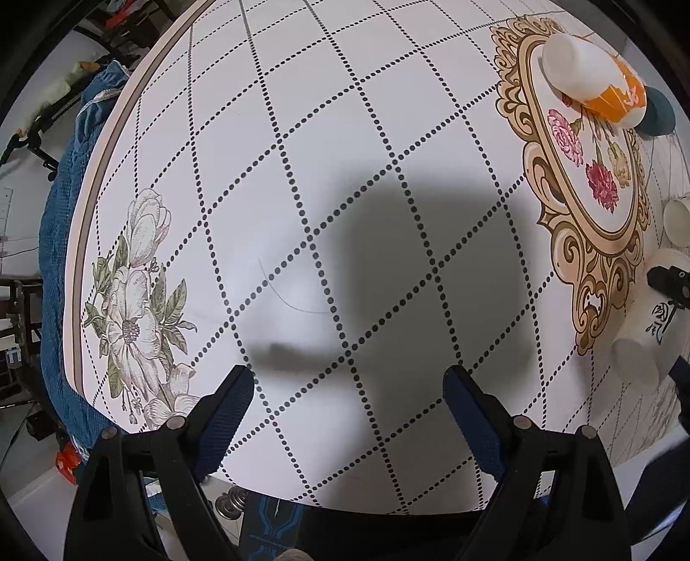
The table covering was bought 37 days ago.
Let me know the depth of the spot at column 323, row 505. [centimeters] 16.2 centimetres
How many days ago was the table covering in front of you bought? It was bought 37 days ago.
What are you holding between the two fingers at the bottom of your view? Nothing; they're open and empty.
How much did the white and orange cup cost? Can't tell from the photo.
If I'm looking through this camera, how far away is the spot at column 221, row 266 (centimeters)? 15.4 centimetres
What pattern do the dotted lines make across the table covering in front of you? The dark dotted lines cross each other to form a diamond-shaped grid.
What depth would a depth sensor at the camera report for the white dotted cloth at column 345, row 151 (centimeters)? 14.8 centimetres
